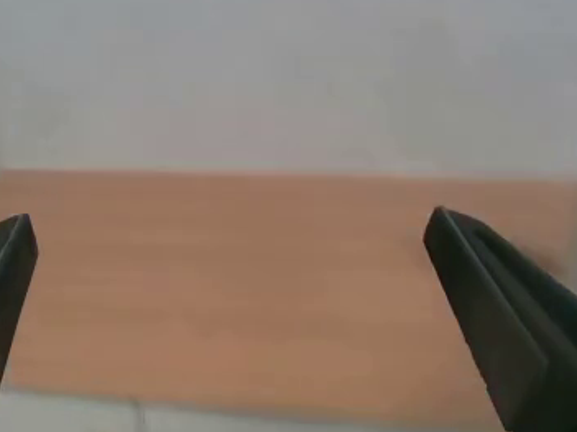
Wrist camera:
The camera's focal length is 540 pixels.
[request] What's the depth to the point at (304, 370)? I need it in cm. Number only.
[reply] 47.1
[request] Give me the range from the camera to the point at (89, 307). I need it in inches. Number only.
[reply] 21.3
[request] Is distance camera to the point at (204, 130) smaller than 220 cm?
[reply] Yes
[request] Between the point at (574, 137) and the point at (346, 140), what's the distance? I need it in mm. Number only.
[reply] 382
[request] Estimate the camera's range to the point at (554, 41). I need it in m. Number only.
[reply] 0.948
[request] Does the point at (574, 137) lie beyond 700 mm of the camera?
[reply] Yes
